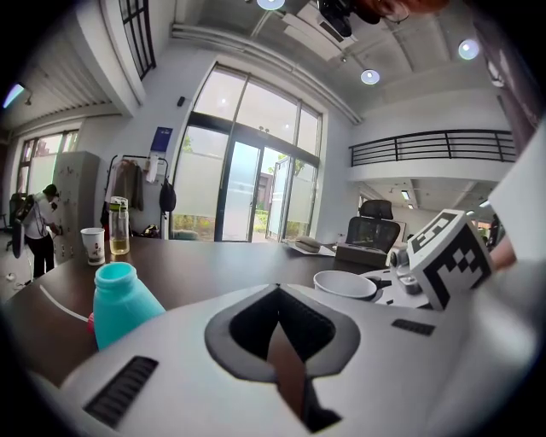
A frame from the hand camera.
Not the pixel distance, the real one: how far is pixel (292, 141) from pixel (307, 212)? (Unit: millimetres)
approximately 1973 millimetres

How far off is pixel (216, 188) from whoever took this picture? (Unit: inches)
approximately 93.1 inches

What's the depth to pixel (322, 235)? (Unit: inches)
approximately 139.2 inches

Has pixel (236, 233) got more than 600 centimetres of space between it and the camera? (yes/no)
no

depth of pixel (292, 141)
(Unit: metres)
approximately 3.028 metres

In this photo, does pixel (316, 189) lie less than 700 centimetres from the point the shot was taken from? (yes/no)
yes

